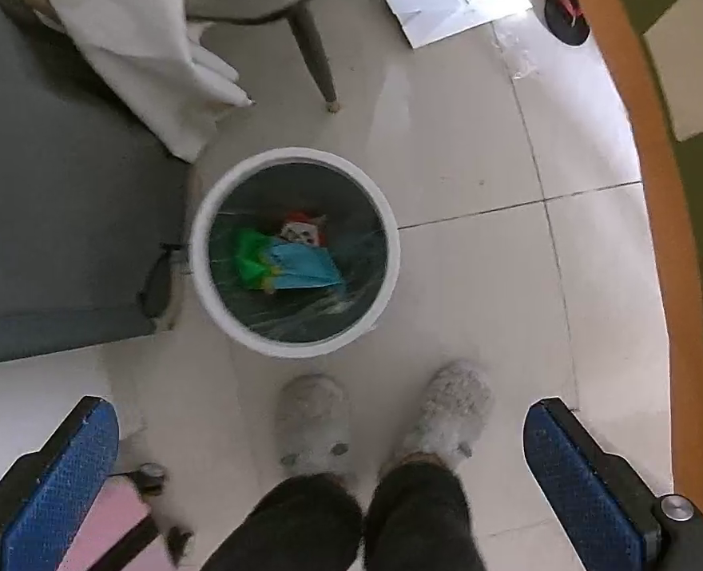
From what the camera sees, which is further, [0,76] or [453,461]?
[453,461]

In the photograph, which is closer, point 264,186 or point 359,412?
point 264,186

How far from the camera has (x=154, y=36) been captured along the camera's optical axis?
421 millimetres

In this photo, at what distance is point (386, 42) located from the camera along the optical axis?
0.786 meters

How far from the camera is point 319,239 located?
762 mm

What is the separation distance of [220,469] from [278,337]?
0.394 meters

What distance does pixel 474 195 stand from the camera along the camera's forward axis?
2.566 feet

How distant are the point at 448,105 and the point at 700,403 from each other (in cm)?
64.9

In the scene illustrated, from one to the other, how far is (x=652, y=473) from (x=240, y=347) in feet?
2.669

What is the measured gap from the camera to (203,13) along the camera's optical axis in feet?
1.359

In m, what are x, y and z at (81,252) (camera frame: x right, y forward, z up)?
(-0.339, 0.550, 0.038)

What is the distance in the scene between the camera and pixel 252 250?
0.645 metres

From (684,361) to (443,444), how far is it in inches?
19.52

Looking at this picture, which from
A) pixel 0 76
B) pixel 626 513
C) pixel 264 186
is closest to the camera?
pixel 626 513

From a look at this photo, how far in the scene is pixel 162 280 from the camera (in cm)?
77.0

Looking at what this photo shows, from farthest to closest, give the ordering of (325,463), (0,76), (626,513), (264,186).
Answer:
(325,463)
(264,186)
(0,76)
(626,513)

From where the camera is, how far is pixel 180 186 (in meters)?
0.794

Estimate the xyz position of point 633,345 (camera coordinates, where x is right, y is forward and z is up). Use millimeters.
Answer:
(500, 764, -112)

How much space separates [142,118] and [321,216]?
0.309 metres

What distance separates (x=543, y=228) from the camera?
2.537 ft

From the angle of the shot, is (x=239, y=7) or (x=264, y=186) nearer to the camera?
(x=239, y=7)

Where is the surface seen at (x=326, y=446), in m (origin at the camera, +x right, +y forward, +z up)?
(-0.036, 0.729, -0.249)

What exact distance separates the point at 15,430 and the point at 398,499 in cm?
51.5
